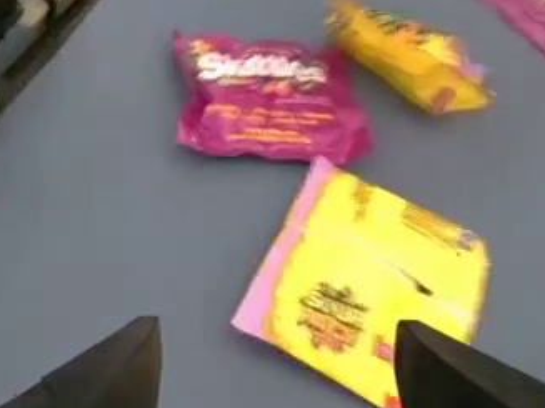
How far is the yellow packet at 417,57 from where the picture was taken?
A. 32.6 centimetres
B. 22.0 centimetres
B
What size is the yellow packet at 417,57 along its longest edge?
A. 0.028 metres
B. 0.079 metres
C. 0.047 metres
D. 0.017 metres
B
